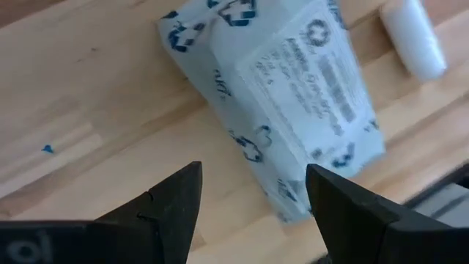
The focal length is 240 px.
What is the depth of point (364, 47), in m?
0.209
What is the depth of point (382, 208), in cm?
6.6
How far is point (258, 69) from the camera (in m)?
0.139
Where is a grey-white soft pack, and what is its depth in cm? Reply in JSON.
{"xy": [261, 52], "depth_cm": 13.7}
